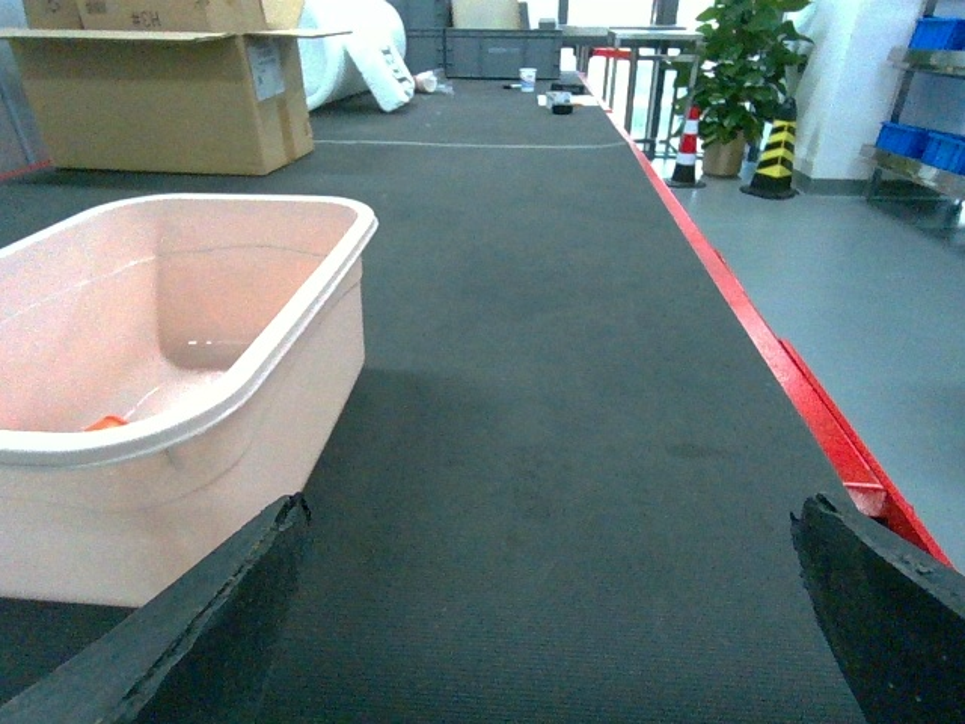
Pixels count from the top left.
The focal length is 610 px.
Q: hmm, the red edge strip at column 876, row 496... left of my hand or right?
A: Right
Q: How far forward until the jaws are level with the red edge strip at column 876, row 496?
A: 0.257 meters
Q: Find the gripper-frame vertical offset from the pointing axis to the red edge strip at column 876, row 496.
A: Down: 0.223 meters
